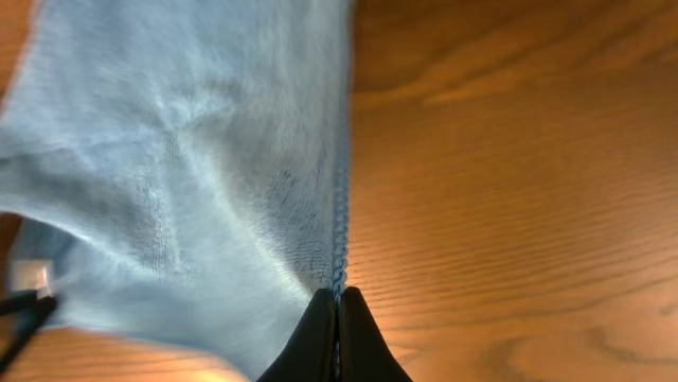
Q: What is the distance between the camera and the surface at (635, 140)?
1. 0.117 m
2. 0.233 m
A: 2
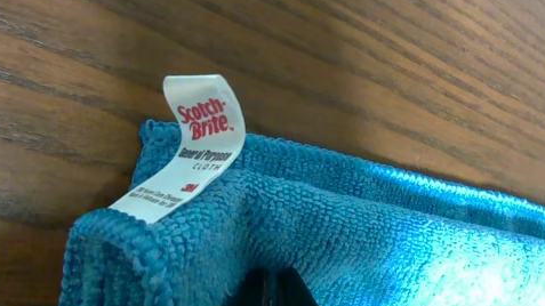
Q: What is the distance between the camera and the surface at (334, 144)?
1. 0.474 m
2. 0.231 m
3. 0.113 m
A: 3
